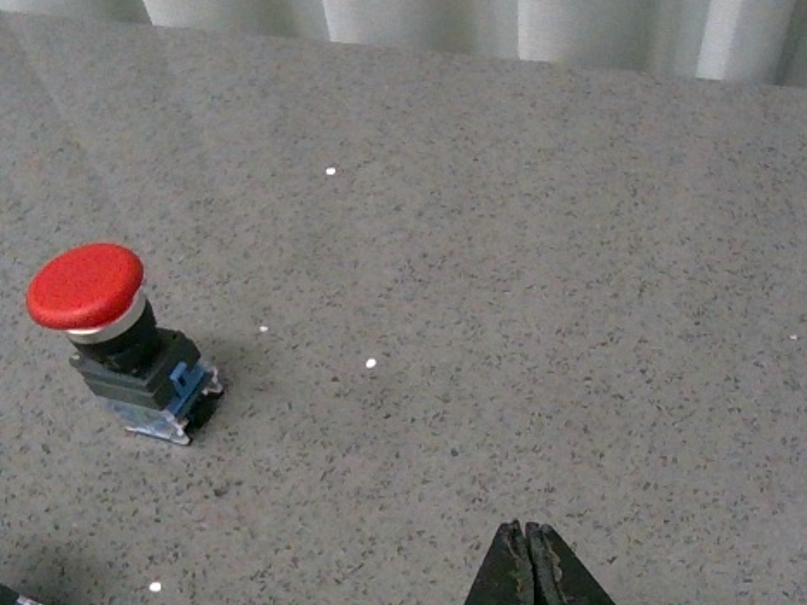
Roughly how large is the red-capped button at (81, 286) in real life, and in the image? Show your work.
Physical size ≈ 3.7 cm
Edges: (30, 286), (139, 286)
Size in pixels = 139 - 30 = 109 px
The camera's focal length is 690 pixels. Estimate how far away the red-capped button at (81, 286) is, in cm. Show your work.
Depth = focal length · physical size / size in pixels = 690 · 3.7 / 109 = 23.4 cm
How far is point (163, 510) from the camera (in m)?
0.259
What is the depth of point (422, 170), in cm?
37.6
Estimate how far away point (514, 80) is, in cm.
42.4
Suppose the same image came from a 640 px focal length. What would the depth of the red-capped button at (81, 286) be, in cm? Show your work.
Depth = focal length · physical size / size in pixels = 640 · 3.7 / 109 = 21.7 cm
